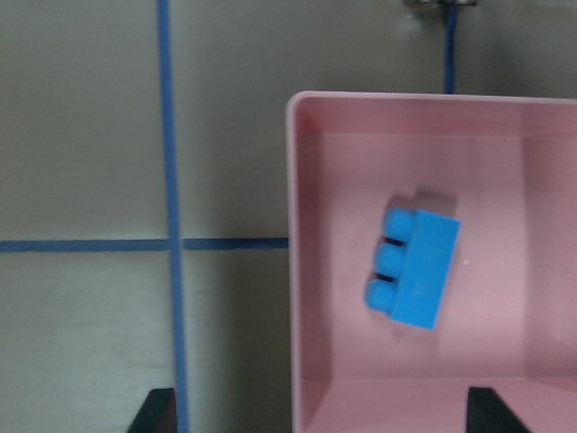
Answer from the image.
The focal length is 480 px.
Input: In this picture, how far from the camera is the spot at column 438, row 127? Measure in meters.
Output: 0.395 meters
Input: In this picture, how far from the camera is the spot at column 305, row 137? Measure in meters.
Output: 0.413 meters
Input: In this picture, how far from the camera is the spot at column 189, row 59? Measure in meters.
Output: 0.410 meters
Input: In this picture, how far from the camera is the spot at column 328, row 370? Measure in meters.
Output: 0.421 meters
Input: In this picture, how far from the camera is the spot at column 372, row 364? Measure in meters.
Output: 0.424 meters
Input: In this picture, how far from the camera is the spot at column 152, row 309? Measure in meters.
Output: 0.412 meters
